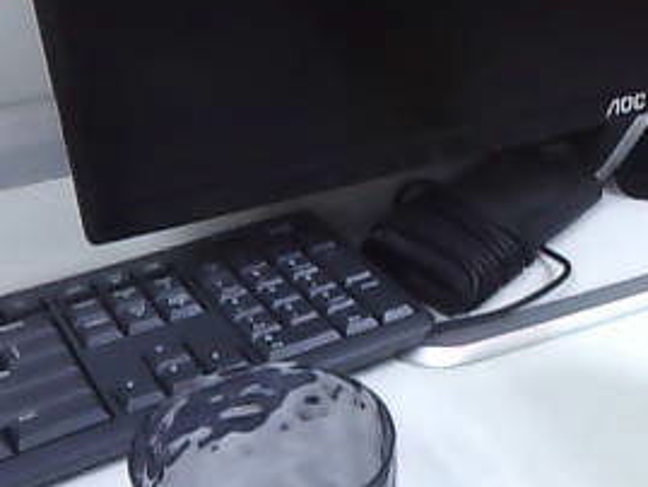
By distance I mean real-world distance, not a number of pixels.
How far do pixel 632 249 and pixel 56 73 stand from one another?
0.31 m

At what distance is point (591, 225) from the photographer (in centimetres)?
60.6

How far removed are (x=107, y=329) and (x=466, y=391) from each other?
16.5 cm

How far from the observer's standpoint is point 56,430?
0.45 metres

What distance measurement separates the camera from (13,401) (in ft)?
1.54

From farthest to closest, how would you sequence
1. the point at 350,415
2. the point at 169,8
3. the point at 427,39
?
the point at 427,39
the point at 169,8
the point at 350,415

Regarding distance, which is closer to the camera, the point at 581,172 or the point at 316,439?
the point at 316,439

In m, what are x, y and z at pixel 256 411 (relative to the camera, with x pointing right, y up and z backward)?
(-0.022, -0.055, -0.361)

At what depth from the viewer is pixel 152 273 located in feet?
1.80

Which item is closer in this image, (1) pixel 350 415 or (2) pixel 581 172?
(1) pixel 350 415

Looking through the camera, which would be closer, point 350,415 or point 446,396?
point 350,415

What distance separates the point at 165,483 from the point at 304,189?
178mm

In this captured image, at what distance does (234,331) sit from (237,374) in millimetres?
145

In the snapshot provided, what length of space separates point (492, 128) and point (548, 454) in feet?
0.52

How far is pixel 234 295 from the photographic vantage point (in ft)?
1.71

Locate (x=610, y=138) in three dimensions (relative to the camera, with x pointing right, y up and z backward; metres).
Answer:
(0.161, 0.059, -0.603)

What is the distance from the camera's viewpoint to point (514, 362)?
1.657 ft

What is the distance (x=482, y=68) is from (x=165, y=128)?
0.14 metres

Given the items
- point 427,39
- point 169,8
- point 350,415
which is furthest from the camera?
point 427,39

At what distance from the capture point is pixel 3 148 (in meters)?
0.53

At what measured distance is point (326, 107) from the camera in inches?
18.62

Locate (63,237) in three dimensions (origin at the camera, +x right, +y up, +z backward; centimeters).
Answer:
(-12.7, 0.3, -55.8)

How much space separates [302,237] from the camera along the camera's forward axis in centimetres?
55.9
